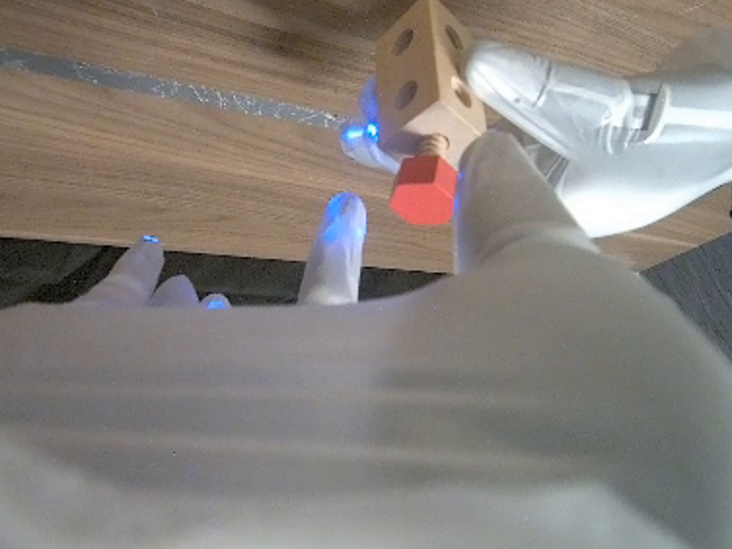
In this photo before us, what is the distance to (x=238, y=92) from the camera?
34.7 centimetres

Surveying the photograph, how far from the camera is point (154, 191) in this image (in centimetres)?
42.4

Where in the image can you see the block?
[427, 65]

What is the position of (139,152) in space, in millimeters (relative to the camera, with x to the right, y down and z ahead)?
(-214, -107, 373)

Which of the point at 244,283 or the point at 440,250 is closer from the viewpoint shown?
the point at 244,283

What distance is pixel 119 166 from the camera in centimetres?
38.2

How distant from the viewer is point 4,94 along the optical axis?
0.935 feet

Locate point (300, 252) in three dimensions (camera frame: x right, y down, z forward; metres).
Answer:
(-0.097, -0.030, 0.615)

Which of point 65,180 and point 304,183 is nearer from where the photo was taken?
point 65,180

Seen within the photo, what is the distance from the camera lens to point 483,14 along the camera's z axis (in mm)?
352

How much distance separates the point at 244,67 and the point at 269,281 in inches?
12.61

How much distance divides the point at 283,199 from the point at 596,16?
0.315 metres

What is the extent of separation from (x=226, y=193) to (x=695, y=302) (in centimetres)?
203.5

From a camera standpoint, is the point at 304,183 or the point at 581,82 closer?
the point at 581,82

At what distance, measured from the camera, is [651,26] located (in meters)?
0.412

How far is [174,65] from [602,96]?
27.7 centimetres

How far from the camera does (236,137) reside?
1.281ft

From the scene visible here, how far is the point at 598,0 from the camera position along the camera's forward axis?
374mm
